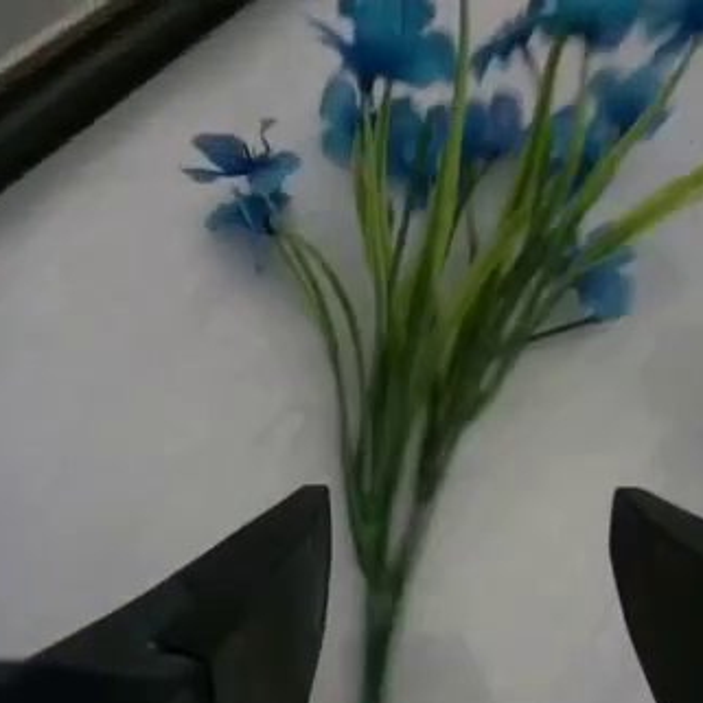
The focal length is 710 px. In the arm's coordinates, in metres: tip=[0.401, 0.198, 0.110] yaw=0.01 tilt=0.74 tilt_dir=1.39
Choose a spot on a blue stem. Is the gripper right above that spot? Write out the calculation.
Blue stem: pixel (390, 592)
Going straight down, the gripper lands at: (392, 595)
Offset right in the picture ~ -0.001 m
Offset up in the picture ~ 0.001 m
Picture right, in the arm's axes = (cos(yaw), sin(yaw)) = (cos(0.01), sin(0.01)) = (1.000, 0.010)
Picture up, in the arm's axes = (-sin(yaw), cos(yaw)) = (-0.010, 1.000)
Move = offset right * picture right + offset up * picture up = -0.001 * (1.000, 0.010) + 0.001 * (-0.010, 1.000) = (-0.001, 0.001) m
Goal = tip + move = (0.401, 0.198) + (-0.001, 0.001) = (0.400, 0.199) m
Distance to move = sqrt((-0.001)**2 + 0.001**2) = 0.001 m
Lined up (within 0.02 m)? 0.001 < 0.02, so yes
